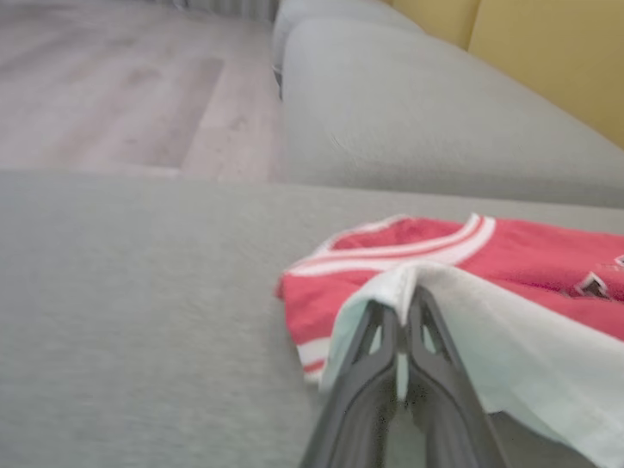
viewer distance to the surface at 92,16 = 2594 millimeters.
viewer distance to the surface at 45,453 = 150 millimeters.
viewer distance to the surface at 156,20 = 2731 millimeters.
